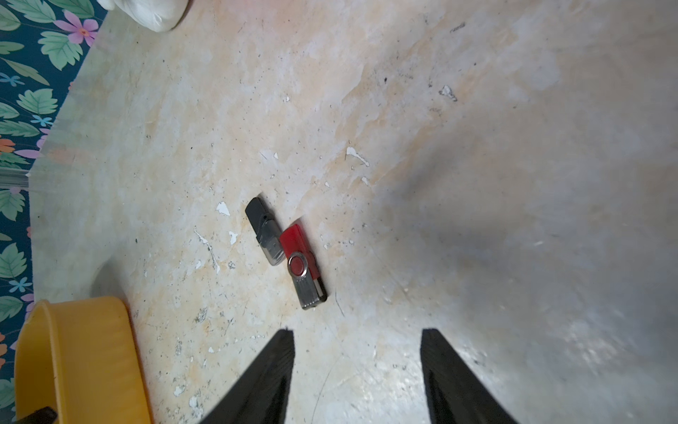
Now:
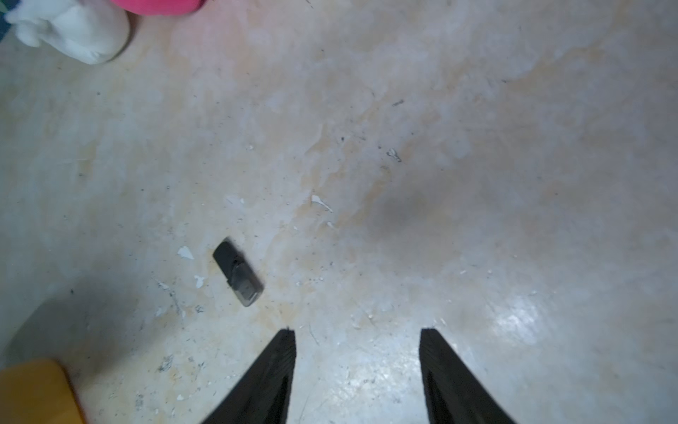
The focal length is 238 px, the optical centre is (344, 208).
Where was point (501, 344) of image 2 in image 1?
[590, 347]
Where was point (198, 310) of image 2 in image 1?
[231, 266]
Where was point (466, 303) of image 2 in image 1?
[538, 285]
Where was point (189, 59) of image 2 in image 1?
[236, 15]
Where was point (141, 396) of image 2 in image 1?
[180, 341]
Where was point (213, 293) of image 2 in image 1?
[244, 250]
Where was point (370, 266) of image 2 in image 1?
[409, 230]
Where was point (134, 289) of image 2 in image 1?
[180, 241]
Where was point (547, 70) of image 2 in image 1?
out of view
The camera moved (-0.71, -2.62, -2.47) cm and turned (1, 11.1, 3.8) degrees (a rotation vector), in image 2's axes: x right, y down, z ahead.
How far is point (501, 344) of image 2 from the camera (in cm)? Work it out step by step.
Same point in image 1: (590, 347)
Lens distortion: small, but non-square pixels can throw off triangulation
Depth by eye ≈ 14.6 cm
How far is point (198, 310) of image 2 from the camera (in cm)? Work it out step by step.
Same point in image 1: (231, 266)
Lens distortion: small, but non-square pixels can throw off triangulation
Depth by eye ≈ 22.2 cm
